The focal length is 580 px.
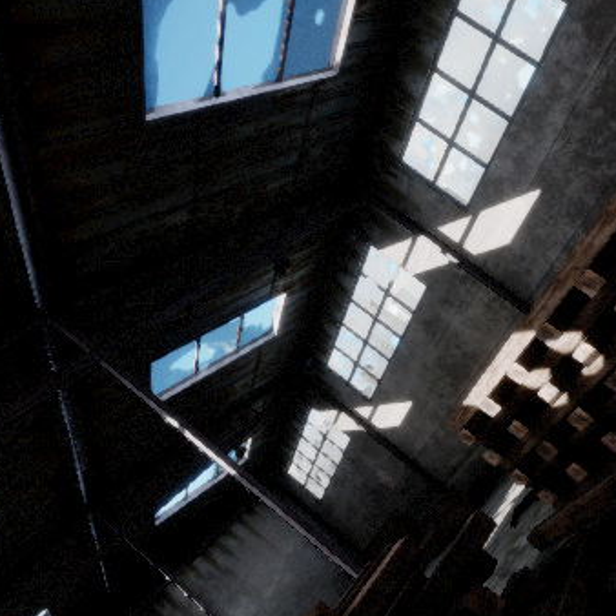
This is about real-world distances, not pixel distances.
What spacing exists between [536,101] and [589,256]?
6.96 meters

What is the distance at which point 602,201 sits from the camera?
37.6 ft

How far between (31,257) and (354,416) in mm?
12670

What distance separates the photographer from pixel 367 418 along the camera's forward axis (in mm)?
19820

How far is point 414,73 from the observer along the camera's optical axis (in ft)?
42.9

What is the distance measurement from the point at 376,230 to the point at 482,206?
3200 millimetres

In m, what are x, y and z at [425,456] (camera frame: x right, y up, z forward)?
(3.98, -5.04, 18.75)

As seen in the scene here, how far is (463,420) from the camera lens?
8.01m

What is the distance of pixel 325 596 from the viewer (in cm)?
2330

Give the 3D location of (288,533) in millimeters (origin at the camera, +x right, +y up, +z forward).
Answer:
(-819, -10097, 25010)

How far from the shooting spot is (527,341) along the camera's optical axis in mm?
6673

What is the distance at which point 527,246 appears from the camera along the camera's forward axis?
12978 millimetres

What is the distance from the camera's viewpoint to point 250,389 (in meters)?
19.5

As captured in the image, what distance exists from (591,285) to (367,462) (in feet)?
54.6

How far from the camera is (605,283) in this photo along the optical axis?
5.81 m

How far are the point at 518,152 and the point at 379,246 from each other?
4.65 m

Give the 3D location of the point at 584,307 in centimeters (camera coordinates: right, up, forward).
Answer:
(302, 0, 610)
